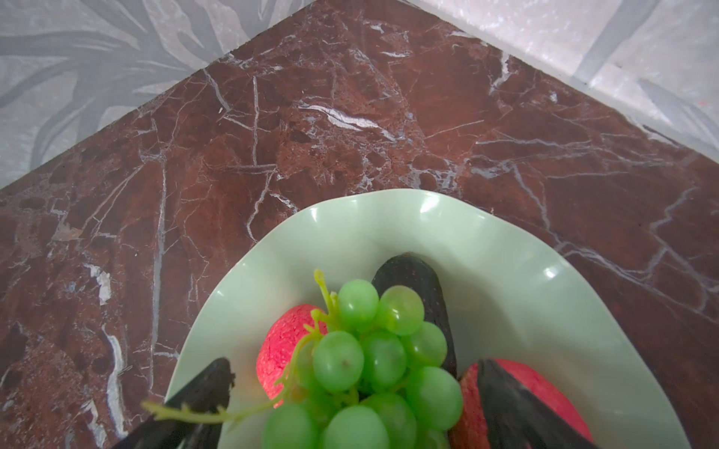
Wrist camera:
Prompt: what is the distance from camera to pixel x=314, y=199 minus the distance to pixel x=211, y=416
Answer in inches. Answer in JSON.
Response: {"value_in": 6.4}

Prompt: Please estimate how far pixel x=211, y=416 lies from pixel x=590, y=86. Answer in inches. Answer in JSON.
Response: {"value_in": 15.5}

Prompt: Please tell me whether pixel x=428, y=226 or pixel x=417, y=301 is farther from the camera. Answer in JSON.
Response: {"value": "pixel x=428, y=226"}

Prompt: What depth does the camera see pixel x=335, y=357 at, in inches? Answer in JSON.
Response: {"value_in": 3.4}

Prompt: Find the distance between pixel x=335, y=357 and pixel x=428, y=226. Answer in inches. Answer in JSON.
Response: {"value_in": 3.9}

